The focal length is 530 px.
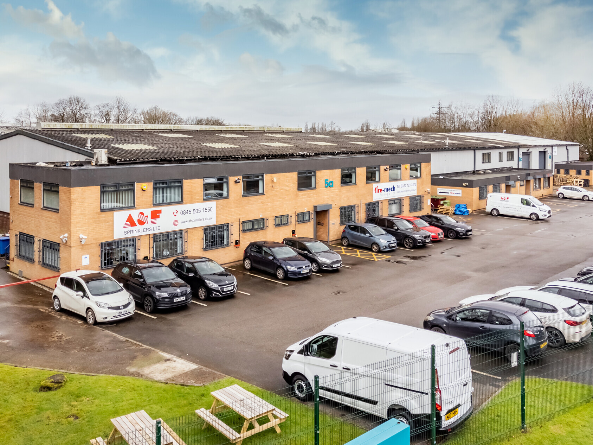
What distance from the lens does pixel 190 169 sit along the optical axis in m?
24.6

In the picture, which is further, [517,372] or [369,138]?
[369,138]

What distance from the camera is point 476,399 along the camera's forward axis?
1093cm

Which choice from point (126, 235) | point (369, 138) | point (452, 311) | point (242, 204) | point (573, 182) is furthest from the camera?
point (573, 182)

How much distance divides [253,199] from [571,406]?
62.8 ft

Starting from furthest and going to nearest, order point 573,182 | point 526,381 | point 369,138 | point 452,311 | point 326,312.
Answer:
point 573,182 > point 369,138 > point 326,312 > point 452,311 > point 526,381

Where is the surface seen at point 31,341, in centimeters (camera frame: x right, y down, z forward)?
(-773, 347, 1537)

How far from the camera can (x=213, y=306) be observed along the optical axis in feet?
63.5

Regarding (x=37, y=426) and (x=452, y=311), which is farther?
(x=452, y=311)

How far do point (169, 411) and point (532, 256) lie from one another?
73.7 ft

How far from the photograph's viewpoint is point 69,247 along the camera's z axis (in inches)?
818

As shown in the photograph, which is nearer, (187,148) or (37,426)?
(37,426)

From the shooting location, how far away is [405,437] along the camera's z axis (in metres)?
6.67

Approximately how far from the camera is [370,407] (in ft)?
32.8

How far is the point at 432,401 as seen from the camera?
8.83m

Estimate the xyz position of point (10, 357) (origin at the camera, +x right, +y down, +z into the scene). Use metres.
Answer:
(-7.62, 3.61, 14.05)

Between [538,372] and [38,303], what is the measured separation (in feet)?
55.1

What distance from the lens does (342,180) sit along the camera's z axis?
32680 mm

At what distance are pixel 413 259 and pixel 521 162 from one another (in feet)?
135

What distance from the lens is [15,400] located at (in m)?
11.1

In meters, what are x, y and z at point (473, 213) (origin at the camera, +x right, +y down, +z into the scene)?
(14.22, -0.77, 43.01)

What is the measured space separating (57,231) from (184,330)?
27.3 feet

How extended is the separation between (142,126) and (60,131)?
6.21m
